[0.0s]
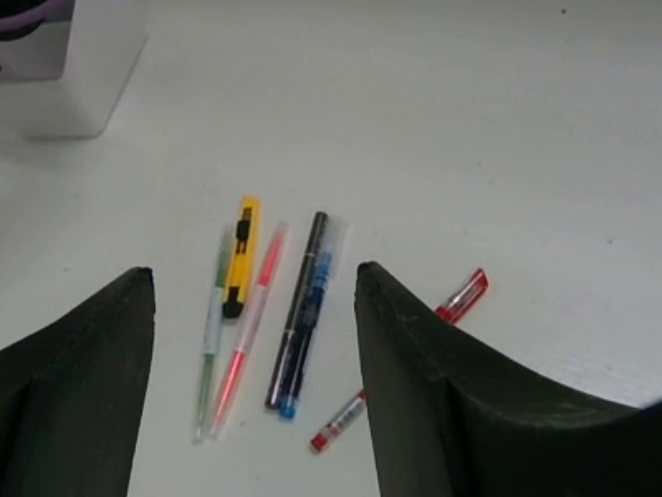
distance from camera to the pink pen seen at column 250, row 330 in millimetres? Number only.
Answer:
430
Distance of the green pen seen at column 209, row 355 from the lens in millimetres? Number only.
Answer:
425
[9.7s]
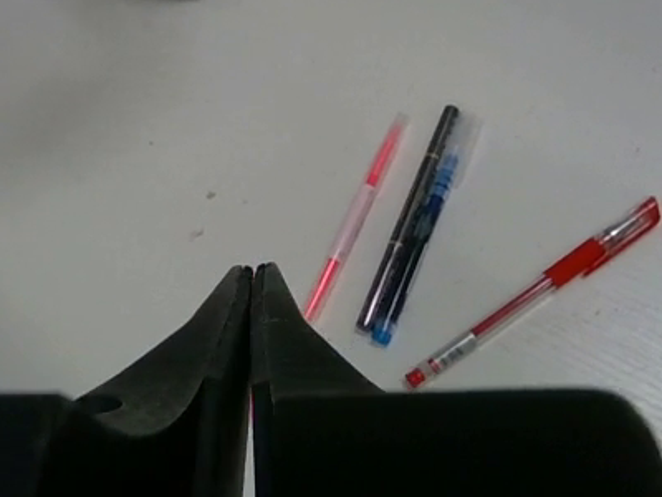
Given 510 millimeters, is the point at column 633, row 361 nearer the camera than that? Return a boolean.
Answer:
true
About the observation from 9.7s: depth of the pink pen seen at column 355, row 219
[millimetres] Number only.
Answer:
368
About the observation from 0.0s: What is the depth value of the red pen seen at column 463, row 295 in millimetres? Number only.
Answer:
416
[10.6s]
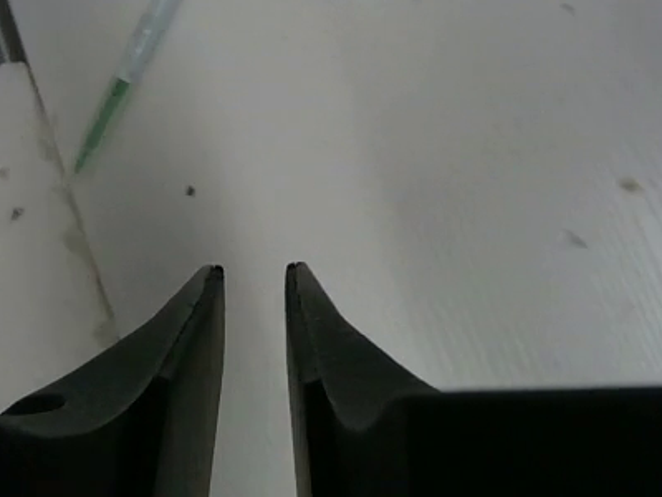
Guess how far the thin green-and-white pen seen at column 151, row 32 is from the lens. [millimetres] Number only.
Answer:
274
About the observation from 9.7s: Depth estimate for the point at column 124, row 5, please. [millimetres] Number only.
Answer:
517
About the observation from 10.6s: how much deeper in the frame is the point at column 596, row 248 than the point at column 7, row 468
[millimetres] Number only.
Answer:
204
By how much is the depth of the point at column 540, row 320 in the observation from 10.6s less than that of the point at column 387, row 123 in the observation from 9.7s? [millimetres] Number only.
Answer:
150
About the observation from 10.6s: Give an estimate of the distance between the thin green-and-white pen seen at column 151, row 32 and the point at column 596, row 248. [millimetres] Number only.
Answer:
200
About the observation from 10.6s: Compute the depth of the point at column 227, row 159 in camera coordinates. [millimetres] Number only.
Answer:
267
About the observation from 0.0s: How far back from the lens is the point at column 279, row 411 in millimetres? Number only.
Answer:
400
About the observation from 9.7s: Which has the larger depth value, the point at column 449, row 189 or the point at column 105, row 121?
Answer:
point at column 105, row 121
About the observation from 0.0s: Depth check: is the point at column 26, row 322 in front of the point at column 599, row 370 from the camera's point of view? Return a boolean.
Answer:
false
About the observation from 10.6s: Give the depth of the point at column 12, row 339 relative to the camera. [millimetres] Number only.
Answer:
278
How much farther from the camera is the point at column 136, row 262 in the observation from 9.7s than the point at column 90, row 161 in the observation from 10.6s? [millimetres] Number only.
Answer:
120
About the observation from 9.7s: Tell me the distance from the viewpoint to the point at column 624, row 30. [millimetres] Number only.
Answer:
383
